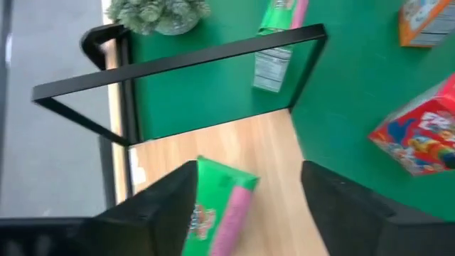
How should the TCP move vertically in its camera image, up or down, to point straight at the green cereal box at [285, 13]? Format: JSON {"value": "up"}
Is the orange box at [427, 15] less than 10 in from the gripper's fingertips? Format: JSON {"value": false}
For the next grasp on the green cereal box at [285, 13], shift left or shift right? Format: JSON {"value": "right"}
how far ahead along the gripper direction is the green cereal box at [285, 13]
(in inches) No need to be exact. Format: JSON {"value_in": 6}
